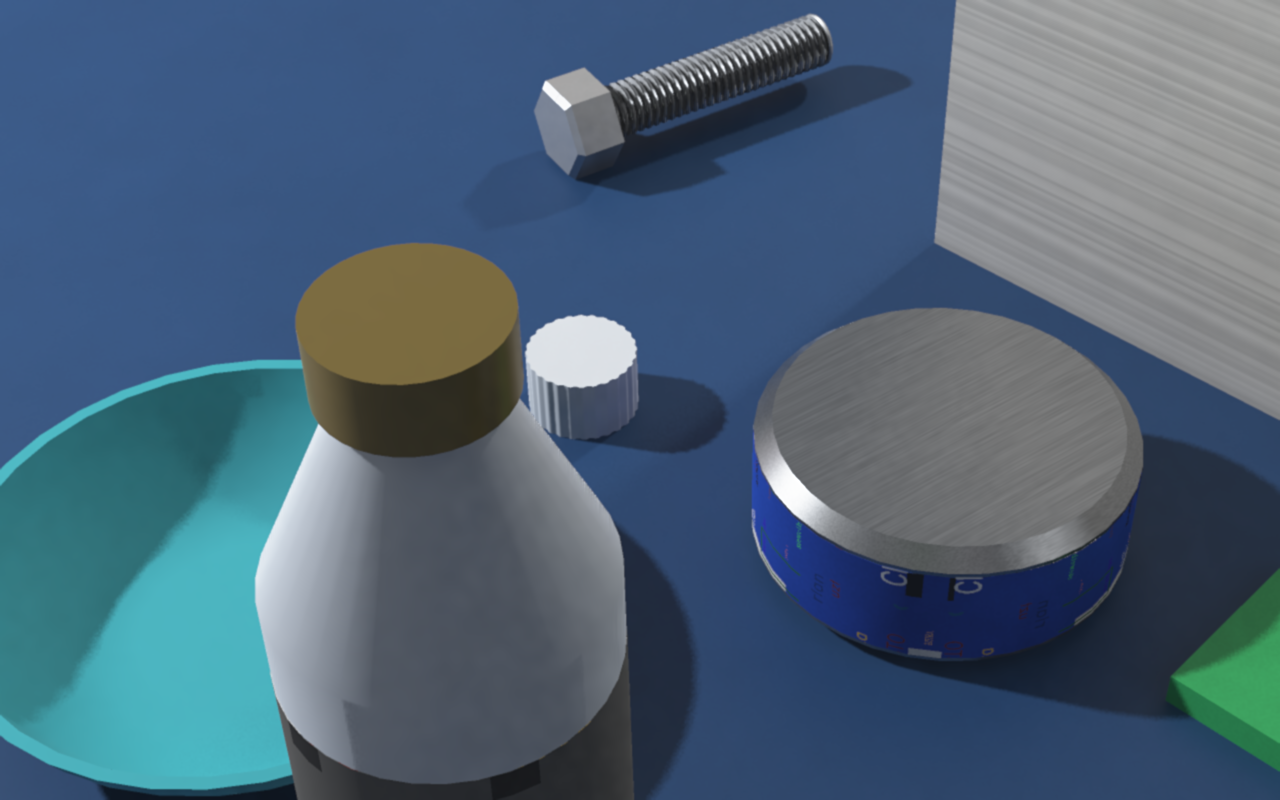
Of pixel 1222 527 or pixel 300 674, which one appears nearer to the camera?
pixel 300 674

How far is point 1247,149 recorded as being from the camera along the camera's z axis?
0.467m

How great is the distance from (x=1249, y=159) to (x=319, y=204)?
25.1cm

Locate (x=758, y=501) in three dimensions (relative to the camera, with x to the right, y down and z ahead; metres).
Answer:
(0.026, 0.022, 0.458)

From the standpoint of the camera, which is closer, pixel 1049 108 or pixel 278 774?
pixel 278 774

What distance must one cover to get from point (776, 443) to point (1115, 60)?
0.124 metres

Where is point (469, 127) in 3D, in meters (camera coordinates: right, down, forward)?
(-0.050, -0.079, 0.602)

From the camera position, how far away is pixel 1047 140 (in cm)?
50.9

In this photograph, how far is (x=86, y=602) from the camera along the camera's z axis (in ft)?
1.503

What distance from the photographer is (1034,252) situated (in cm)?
53.2

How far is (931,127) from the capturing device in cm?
59.7

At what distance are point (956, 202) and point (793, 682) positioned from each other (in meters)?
0.158

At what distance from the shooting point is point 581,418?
1.632 ft

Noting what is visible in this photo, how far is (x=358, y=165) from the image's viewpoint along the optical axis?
58.9 centimetres

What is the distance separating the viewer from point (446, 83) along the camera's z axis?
2.033 ft

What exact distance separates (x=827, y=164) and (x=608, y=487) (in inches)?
5.60

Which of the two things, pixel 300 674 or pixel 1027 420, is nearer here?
pixel 300 674
